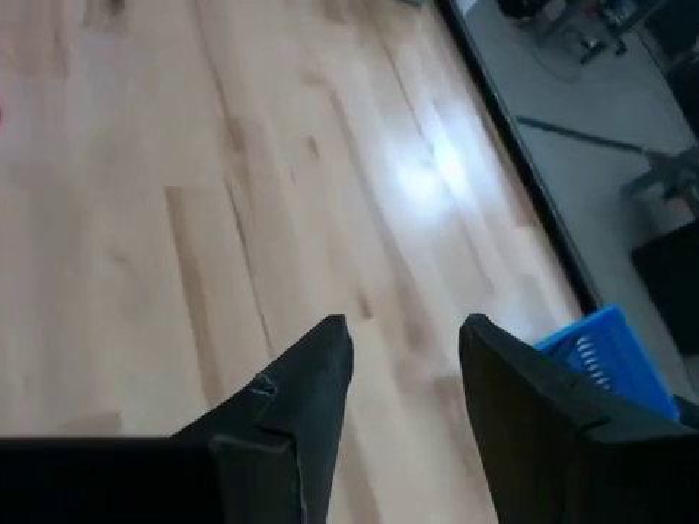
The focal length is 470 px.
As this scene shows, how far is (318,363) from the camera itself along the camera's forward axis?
79 millimetres

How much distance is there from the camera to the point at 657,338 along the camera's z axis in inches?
89.34

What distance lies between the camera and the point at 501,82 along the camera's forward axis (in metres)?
2.590

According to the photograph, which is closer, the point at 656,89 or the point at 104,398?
the point at 104,398

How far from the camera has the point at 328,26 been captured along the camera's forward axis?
1.593 ft

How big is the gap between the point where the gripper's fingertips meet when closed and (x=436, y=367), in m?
0.267

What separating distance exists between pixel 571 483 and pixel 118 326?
0.253 m

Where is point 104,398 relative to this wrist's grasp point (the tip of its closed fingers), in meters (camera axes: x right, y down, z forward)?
(-0.139, 0.051, 0.135)

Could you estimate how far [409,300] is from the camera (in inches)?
14.94

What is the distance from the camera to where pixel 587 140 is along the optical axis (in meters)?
2.843

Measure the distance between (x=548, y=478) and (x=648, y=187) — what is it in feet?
10.920

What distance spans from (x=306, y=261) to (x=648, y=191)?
334.6 centimetres

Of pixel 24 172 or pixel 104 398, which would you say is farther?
pixel 24 172

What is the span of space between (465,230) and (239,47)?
261 millimetres

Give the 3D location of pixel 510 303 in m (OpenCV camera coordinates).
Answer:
(0.152, 0.039, 0.443)

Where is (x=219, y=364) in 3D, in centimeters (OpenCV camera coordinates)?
(-7.6, 6.0, 28.1)

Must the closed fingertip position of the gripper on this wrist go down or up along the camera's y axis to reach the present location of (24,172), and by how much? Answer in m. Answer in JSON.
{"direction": "up", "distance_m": 0.068}

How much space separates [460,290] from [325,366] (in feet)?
1.153

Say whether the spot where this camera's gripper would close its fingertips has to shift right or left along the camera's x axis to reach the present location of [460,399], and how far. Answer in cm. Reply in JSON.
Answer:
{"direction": "right", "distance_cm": 7.1}

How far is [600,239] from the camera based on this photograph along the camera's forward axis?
2390mm

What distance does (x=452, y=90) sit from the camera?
22.03 inches

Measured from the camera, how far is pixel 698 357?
7.775 feet

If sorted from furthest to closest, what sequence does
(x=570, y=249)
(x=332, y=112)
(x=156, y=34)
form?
(x=570, y=249)
(x=332, y=112)
(x=156, y=34)

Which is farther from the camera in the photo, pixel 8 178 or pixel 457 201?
pixel 457 201

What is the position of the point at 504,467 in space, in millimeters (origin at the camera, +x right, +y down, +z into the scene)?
(27, 36, 82)

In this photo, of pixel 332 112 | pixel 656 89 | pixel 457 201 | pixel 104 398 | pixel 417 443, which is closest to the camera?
pixel 104 398

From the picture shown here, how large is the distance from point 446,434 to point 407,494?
0.181 ft
